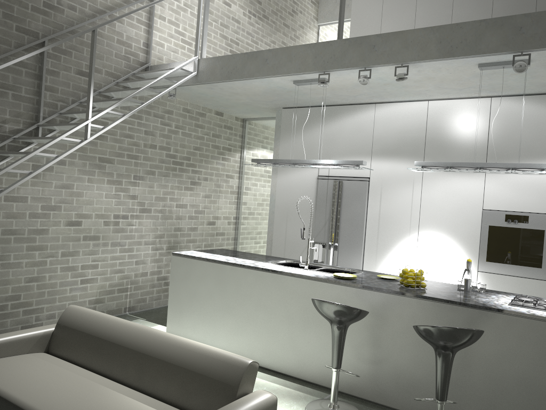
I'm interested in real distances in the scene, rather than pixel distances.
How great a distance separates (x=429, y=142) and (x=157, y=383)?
4203mm

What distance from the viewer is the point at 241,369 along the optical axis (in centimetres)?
273

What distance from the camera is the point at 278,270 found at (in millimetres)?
4558

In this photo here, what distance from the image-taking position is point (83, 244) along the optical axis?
566 centimetres

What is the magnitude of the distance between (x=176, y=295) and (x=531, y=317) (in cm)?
351

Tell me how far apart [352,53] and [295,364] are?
304 cm

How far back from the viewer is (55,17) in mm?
5180

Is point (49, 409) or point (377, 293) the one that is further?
point (377, 293)

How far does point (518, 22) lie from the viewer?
3.83 metres

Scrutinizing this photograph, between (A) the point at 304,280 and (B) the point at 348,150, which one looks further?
(B) the point at 348,150

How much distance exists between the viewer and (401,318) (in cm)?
389

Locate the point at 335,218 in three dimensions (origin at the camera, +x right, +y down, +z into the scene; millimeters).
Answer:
(834, 181, 6294)

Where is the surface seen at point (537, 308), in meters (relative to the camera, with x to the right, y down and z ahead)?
(1.98, 0.78, 3.54)

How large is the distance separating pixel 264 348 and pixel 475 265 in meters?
2.59

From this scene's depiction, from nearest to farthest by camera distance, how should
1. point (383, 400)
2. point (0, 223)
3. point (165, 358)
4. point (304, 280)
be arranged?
point (165, 358), point (383, 400), point (304, 280), point (0, 223)

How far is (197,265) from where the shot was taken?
5.14 meters

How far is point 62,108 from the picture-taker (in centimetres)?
532

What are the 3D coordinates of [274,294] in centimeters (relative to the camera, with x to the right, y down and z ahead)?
(2, 86, 458)

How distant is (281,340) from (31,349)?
7.00 feet

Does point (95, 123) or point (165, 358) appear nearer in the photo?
point (165, 358)

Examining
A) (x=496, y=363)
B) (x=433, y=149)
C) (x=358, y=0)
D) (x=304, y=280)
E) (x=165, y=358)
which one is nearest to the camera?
(x=165, y=358)

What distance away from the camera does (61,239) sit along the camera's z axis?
5.42m

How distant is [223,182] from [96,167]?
7.85ft
